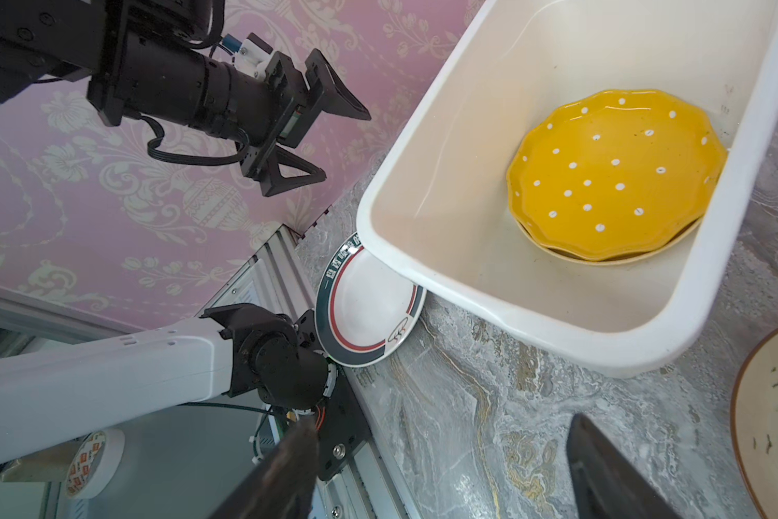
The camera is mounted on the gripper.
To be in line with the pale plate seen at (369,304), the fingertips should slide 0.088 meters to the left.
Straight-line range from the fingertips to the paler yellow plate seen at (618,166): 0.342 meters.
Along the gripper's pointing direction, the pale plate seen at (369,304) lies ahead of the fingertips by 0.311 meters.
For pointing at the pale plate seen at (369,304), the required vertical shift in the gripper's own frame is down.
